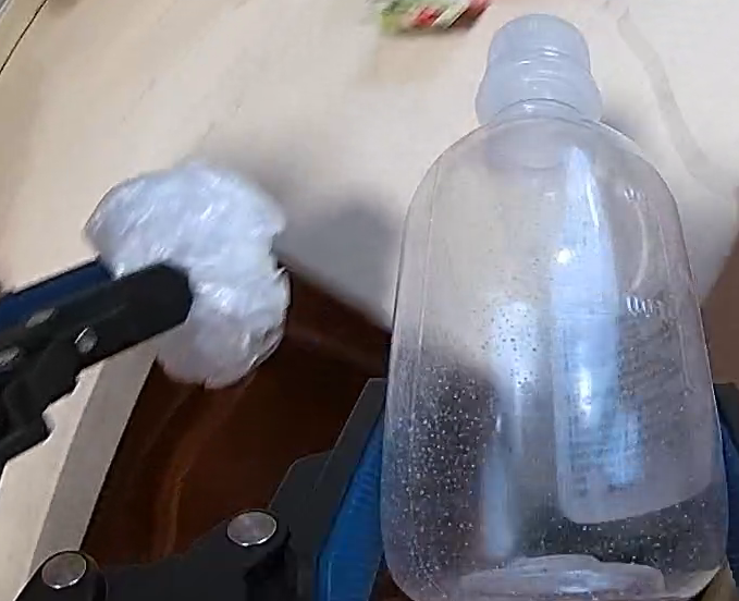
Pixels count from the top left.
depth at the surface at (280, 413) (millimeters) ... 575
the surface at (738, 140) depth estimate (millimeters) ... 228
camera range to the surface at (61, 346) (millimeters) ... 160
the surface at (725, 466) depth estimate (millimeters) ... 90
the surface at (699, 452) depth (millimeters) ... 89
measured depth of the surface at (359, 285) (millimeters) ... 307
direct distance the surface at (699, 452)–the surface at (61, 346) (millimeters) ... 146
